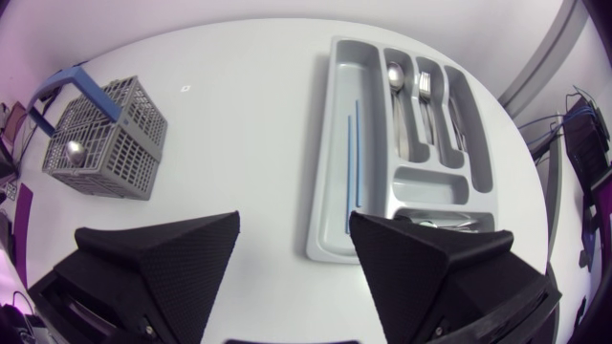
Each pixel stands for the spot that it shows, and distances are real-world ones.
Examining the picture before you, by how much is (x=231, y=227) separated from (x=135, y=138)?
24.0 cm

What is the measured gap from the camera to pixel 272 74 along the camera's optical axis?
0.376 metres

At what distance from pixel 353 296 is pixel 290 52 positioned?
43.8 centimetres

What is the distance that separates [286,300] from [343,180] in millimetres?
172

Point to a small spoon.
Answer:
(440,223)

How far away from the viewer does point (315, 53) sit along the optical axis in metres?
0.405

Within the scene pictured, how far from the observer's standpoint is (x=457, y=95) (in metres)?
0.339

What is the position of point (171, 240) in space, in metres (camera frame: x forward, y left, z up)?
(0.050, 0.035, -0.022)

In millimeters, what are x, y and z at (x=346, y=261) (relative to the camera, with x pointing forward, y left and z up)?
(214, -53, -109)

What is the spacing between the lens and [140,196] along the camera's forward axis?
256mm

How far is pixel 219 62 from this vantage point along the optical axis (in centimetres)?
39.9

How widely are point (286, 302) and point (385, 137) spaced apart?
0.241 m

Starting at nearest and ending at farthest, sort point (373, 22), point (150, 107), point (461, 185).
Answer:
point (461, 185) → point (150, 107) → point (373, 22)

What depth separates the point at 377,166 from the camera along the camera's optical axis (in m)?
0.278

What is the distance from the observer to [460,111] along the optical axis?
0.329m

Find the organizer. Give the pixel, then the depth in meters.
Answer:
(326, 163), 0.249 meters

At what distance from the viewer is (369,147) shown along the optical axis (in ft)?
0.998

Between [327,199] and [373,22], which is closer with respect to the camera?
[327,199]

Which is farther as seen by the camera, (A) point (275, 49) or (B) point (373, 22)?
(B) point (373, 22)
